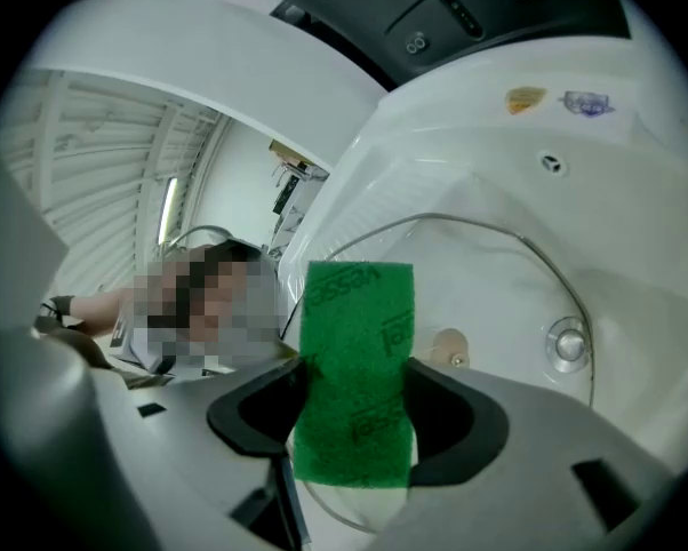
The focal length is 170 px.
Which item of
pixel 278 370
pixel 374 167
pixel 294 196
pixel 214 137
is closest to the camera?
pixel 278 370

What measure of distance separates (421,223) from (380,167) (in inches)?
6.75

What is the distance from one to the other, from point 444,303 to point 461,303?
0.85 inches

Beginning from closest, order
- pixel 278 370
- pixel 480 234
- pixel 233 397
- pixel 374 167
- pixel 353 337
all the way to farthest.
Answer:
pixel 233 397, pixel 278 370, pixel 353 337, pixel 480 234, pixel 374 167

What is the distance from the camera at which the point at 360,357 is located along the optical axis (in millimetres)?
94

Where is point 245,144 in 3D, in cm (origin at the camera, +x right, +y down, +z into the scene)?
(-203.9, -266.3, 275.8)

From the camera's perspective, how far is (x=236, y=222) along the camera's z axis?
3508mm

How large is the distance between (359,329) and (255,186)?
4146 millimetres

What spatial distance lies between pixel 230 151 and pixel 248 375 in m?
4.413

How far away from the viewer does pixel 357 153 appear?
305 millimetres

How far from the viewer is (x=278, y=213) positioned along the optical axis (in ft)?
4.827

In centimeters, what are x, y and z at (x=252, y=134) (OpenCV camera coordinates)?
(-188.2, -284.2, 267.9)

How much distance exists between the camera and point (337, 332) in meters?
0.097

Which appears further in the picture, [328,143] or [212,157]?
[212,157]

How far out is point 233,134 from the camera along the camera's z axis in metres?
2.591

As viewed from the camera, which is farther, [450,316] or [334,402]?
[450,316]

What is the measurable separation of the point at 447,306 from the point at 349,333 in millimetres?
162

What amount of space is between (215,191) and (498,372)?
15.286ft

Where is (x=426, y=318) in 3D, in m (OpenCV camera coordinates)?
(0.109, 0.057, 0.208)

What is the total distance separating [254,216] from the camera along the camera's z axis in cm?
355.1

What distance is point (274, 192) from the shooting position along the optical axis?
3402mm

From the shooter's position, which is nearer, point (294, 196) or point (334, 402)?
point (334, 402)

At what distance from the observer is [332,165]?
1.203 ft
